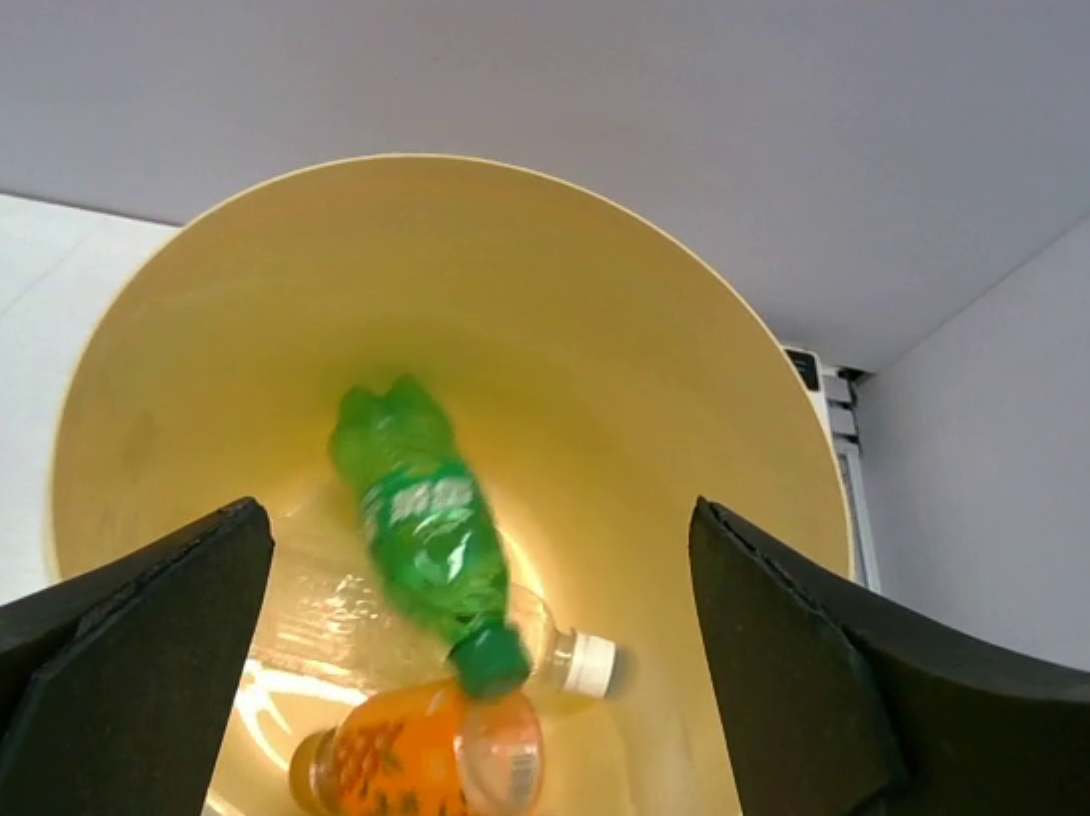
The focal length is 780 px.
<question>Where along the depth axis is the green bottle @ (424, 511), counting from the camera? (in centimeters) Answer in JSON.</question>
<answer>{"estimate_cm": 32.9}</answer>
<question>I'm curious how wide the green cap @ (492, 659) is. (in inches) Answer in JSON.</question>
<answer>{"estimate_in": 1.1}</answer>
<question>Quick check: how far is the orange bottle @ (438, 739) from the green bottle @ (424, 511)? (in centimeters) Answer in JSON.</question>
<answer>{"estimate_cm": 9.0}</answer>
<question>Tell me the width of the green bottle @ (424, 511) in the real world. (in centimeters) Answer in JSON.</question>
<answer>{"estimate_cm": 5.1}</answer>
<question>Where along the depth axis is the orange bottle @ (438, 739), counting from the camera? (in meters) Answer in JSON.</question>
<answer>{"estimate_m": 0.297}</answer>
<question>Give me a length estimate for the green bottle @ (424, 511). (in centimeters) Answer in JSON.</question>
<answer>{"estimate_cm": 14.2}</answer>
